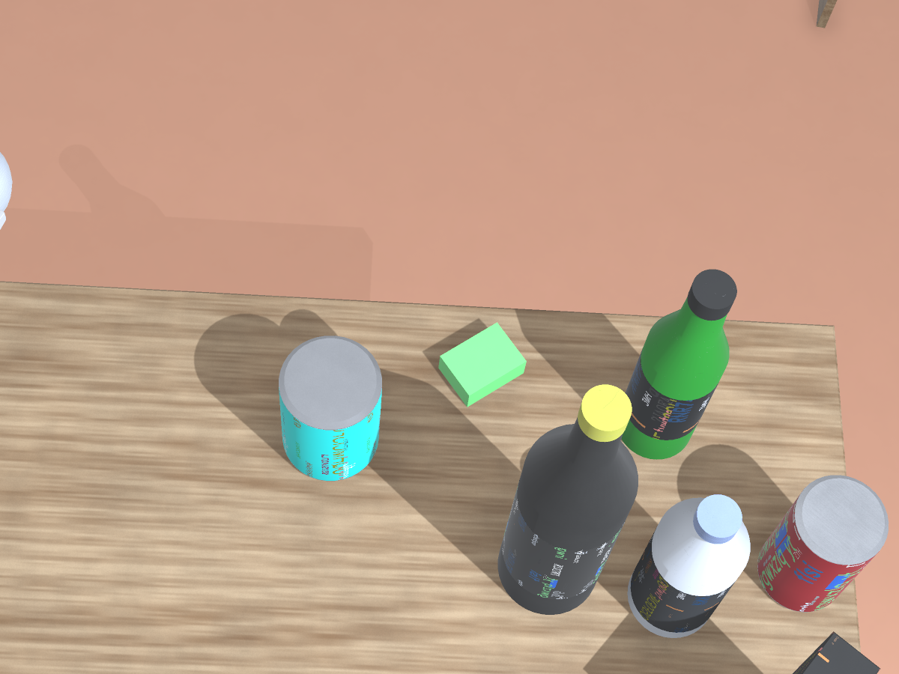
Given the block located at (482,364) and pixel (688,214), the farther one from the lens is pixel (688,214).
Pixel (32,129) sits 2.49 meters from the camera.
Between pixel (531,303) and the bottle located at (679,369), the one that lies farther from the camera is pixel (531,303).
